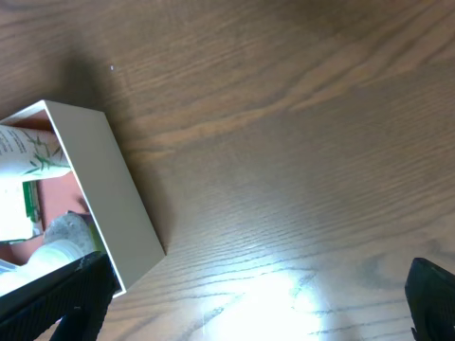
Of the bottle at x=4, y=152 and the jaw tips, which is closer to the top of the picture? The bottle at x=4, y=152 is nearer the top of the picture than the jaw tips.
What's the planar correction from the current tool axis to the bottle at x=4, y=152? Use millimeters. Go 210 mm left and 22 mm down.
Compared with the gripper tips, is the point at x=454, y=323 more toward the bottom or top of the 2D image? The point at x=454, y=323 is closer to the bottom edge than the gripper tips.
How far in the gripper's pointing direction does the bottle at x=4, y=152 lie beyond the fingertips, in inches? 6.4 in from the fingertips.
